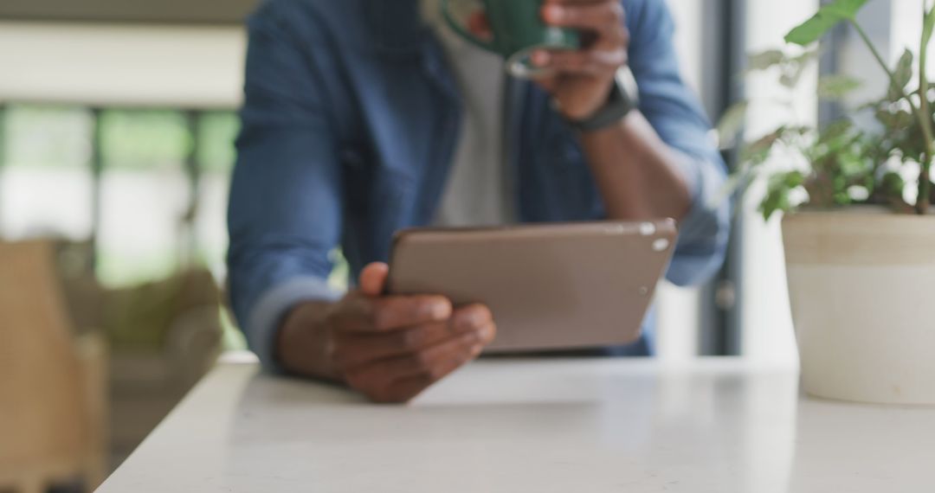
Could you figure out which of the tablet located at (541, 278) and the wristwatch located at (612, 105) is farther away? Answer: The wristwatch is deeper.
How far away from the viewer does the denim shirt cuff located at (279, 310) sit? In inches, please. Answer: Looks like 50.4 in.
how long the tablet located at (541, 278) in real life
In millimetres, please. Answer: It's 182 mm long.
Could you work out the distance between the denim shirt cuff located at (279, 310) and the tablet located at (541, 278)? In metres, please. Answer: 0.292 m or so.
